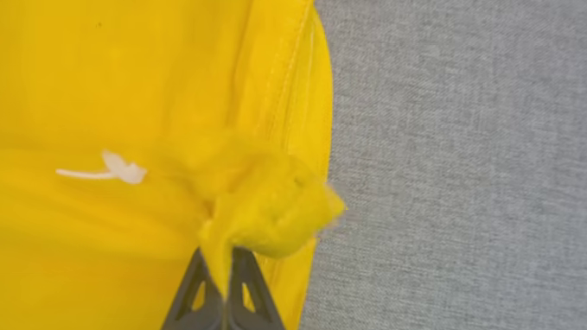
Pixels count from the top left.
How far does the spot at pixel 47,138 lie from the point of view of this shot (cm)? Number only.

14.3

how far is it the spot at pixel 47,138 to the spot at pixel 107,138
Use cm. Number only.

2.3

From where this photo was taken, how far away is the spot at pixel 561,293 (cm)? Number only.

15.7

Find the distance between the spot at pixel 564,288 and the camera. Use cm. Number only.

15.7

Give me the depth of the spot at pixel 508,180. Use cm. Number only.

16.1

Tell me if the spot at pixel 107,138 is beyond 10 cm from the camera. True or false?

true

